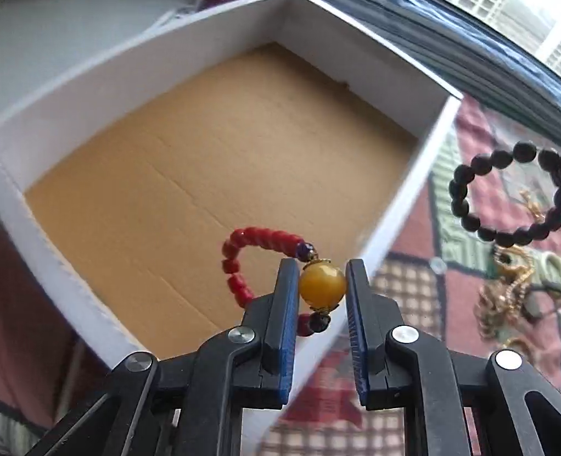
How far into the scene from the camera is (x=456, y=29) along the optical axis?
52.3 cm

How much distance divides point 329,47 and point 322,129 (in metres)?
0.147

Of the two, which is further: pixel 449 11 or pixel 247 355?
pixel 449 11

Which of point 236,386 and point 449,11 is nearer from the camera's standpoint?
point 236,386

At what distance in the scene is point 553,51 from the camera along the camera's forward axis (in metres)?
0.590

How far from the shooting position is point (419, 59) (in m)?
0.578

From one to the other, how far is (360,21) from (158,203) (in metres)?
0.508

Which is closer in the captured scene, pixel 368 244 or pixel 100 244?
pixel 368 244

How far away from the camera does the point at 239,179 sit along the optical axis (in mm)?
358

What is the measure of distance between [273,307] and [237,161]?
29.2 centimetres

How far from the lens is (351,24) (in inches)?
16.19

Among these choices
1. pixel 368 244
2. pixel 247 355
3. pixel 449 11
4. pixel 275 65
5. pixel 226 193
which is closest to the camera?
pixel 247 355

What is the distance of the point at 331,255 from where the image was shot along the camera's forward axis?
0.342 meters

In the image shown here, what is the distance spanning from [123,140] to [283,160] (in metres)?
0.186

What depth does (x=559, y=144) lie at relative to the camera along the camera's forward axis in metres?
0.620

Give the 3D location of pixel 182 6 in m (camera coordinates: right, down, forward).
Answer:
(-0.191, -0.389, 0.501)

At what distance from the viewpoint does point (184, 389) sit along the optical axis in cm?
7.1

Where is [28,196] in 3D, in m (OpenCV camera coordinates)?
(-0.264, -0.021, 0.281)

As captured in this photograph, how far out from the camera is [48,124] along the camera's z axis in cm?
25.8

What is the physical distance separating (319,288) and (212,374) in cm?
5.5

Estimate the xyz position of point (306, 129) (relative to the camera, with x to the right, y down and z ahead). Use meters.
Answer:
(0.033, -0.126, 0.421)

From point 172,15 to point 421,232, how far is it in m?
0.520

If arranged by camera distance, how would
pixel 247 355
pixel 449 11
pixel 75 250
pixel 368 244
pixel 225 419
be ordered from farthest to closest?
pixel 449 11 → pixel 75 250 → pixel 368 244 → pixel 247 355 → pixel 225 419
